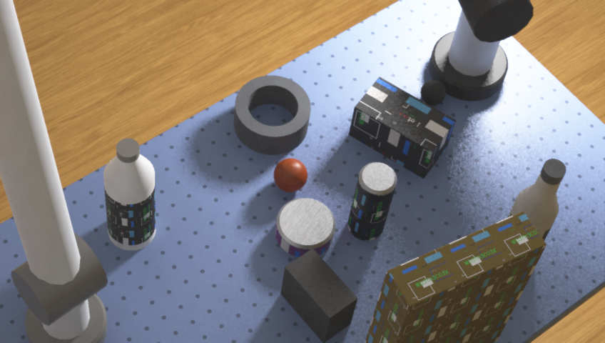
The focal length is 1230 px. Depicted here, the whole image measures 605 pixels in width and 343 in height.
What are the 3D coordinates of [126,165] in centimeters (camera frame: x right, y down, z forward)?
(-22.8, -0.8, 159.4)

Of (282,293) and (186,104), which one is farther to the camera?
(186,104)

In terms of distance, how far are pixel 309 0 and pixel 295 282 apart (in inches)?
51.77

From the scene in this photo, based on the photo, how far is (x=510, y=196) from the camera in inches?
72.74

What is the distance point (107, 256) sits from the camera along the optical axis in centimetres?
172.9

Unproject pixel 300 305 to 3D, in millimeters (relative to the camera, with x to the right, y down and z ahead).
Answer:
(-3, 183, 1684)

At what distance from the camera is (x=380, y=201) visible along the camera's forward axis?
66.46 inches

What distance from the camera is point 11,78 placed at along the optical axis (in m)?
1.236

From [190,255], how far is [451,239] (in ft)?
1.251

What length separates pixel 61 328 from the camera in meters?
1.589

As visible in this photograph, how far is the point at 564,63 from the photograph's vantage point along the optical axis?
2.817 meters

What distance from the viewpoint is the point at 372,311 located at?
67.71 inches

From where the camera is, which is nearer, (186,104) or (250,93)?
(250,93)

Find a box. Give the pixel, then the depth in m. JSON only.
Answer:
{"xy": [401, 127], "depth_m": 1.808}

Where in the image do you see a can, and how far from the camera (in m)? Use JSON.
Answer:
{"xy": [372, 201], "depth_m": 1.687}

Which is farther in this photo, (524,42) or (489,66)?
(524,42)

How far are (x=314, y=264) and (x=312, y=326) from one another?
9.0 centimetres

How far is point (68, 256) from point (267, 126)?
44.5cm

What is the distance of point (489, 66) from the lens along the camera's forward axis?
1.921m
